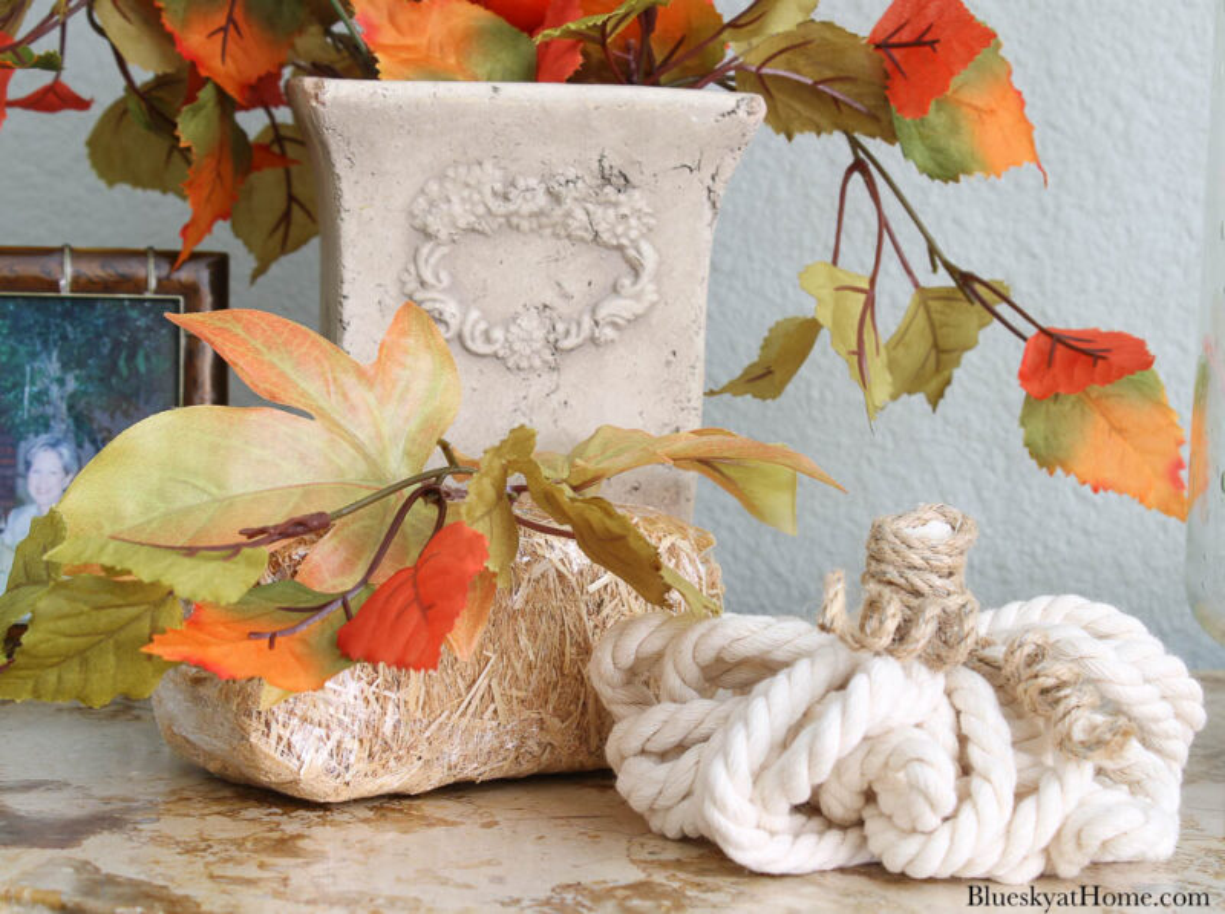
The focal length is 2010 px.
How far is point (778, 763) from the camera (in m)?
0.477
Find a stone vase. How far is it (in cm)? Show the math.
Position in the image: (533, 244)
Edge pixels: (290, 97), (703, 345)
Apparent size = √((703 - 290)² + (345 - 97)²) = 482 px
True size ≈ 14.5 cm
Distance from the camera = focal length · true size / apparent size = 2010 · 14.5 / 482 = 60.5 cm
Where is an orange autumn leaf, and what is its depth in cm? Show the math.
Position in the image: (251, 654)
Edge pixels: (155, 636), (349, 662)
Apparent size = √((349 - 155)² + (662 - 636)²) = 196 px
True size ≈ 4.6 cm
Distance from the camera = focal length · true size / apparent size = 2010 · 4.6 / 196 = 47.2 cm
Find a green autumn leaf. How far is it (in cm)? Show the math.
Position in the image: (279, 446)
Edge pixels: (65, 516), (457, 385)
Apparent size = √((457 - 65)² + (516 - 385)²) = 413 px
True size ≈ 10.5 cm
Distance from the camera = focal length · true size / apparent size = 2010 · 10.5 / 413 = 51.1 cm
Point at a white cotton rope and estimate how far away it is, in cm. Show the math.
Position in the image: (907, 726)
Edge pixels: (608, 708), (1196, 731)
Apparent size = √((1196 - 608)² + (731 - 708)²) = 588 px
True size ≈ 14.3 cm
Distance from the camera = focal length · true size / apparent size = 2010 · 14.3 / 588 = 48.9 cm
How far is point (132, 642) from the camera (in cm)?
48.8
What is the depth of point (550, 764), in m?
0.563
